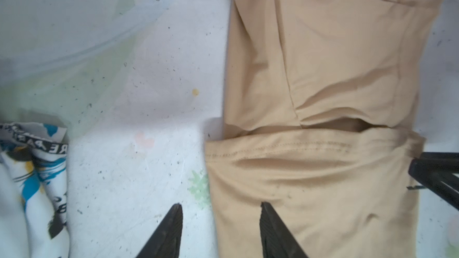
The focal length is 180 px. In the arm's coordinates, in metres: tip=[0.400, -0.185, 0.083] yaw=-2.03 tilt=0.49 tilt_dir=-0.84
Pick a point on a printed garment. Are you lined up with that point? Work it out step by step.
Printed garment: at (22, 150)
Going straight down, the gripper lands at: (206, 174)
Gap right in the image ≈ -0.122 m
Gap up in the image ≈ 0.029 m
Image right, in the arm's axes = (cos(yaw), sin(yaw)) = (cos(-2.03), sin(-2.03)) = (-0.443, -0.896)
Image up, in the arm's axes = (-sin(yaw), cos(yaw)) = (0.896, -0.443)
Move = gap right × image right + gap up × image up = -0.122 × (-0.443, -0.896) + 0.029 × (0.896, -0.443) = (0.080, 0.096) m
Target = tip + move = (0.400, -0.185) + (0.080, 0.096) = (0.480, -0.089) m
Length of the move = √(0.080² + 0.096²) = 0.125 m
Lined up (within 0.02 m)? 0.125 ≥ 0.02, so no
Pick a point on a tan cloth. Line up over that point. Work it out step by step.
Tan cloth: at (330, 26)
Going straight down, the gripper lands at: (206, 174)
Gap right in the image ≈ 0.128 m
Gap up in the image ≈ 0.134 m
Image right, in the arm's axes = (cos(yaw), sin(yaw)) = (cos(-2.03), sin(-2.03)) = (-0.443, -0.896)
Image up, in the arm's axes = (-sin(yaw), cos(yaw)) = (0.896, -0.443)
Move = gap right × image right + gap up × image up = 0.128 × (-0.443, -0.896) + 0.134 × (0.896, -0.443) = (0.063, -0.174) m
Target = tip + move = (0.400, -0.185) + (0.063, -0.174) = (0.463, -0.359) m
Length of the move = √(0.063² + (-0.174)²) = 0.185 m
Lined up before moving (within 0.02 m)? 0.185 ≥ 0.02, so no
